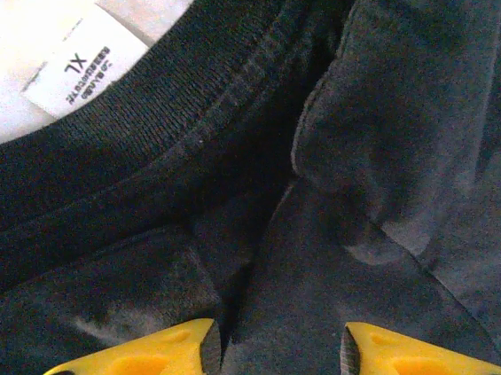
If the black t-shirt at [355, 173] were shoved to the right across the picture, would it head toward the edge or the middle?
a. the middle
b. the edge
b.
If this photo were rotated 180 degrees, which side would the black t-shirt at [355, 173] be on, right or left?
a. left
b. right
a.
